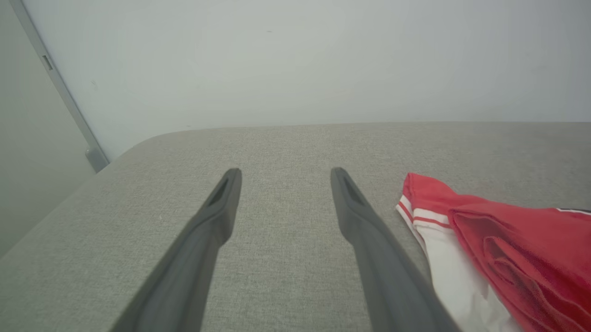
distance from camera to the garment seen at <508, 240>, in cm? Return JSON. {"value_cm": 16}
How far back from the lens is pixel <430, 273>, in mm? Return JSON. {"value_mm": 179}
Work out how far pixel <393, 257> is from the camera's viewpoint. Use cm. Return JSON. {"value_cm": 6}
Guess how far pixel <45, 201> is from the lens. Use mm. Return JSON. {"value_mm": 592}
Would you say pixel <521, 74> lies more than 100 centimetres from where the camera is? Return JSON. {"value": false}
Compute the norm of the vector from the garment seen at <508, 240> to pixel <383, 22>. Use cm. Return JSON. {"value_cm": 48}
